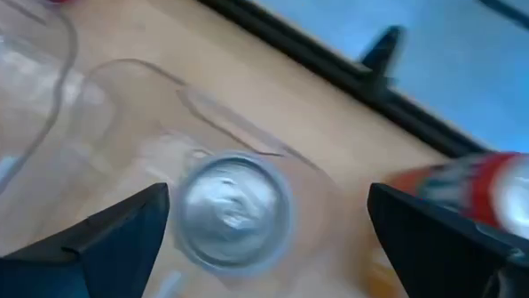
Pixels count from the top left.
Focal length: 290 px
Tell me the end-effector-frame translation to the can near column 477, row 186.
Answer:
right by 13.2 centimeters, down by 2.5 centimeters and forward by 6.3 centimeters
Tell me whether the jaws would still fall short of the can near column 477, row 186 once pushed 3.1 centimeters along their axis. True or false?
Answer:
true
